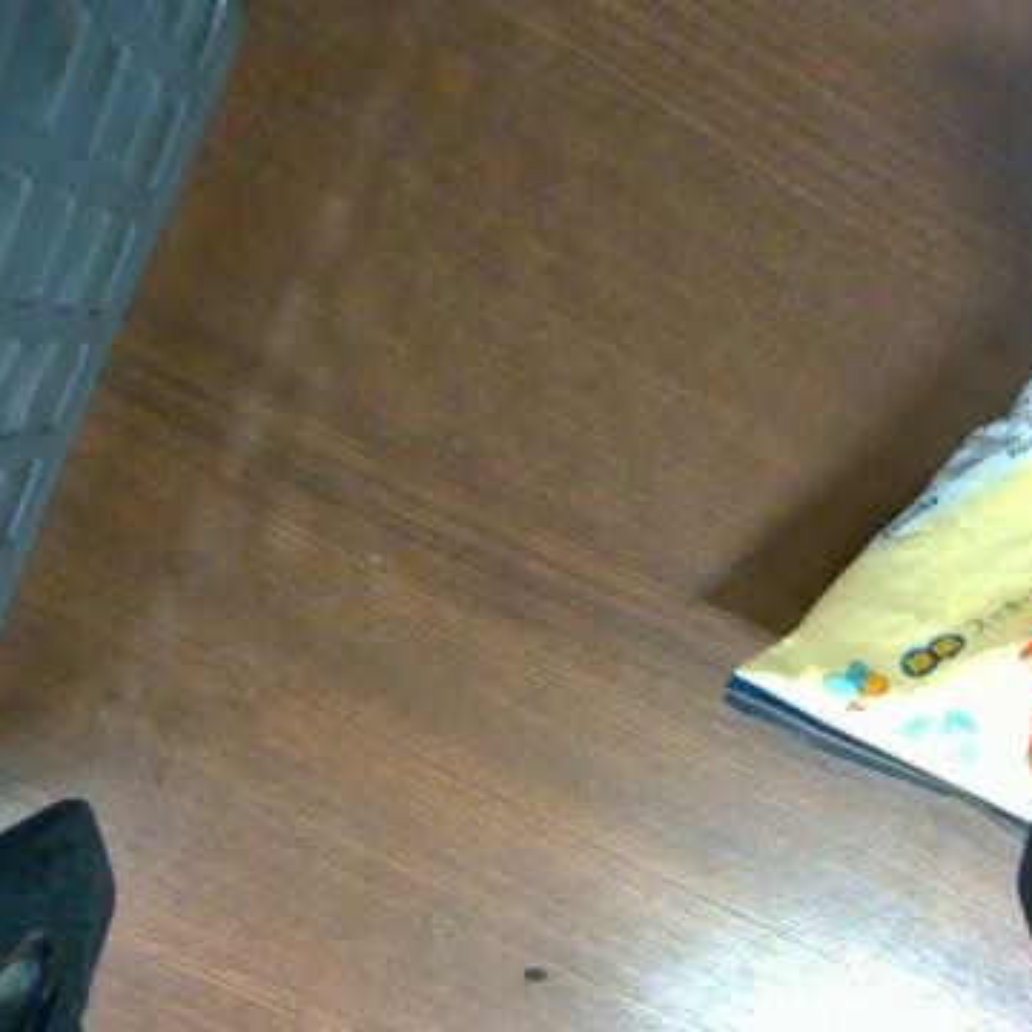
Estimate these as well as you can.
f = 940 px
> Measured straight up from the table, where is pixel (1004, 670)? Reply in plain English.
Its height is 2.1 in.
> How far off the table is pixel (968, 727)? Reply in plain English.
Its height is 1.9 in.
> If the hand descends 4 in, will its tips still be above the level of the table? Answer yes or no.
Yes
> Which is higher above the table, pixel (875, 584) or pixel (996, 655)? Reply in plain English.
Pixel (996, 655) is higher.
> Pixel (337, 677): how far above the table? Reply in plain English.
It's 0.0 in up.
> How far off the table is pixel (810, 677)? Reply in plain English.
Its height is 1.5 in.
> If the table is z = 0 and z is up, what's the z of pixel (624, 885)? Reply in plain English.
Its height is 0.0 in.
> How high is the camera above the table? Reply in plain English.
It's 12.4 in up.
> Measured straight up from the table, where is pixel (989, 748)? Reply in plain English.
Its height is 1.8 in.
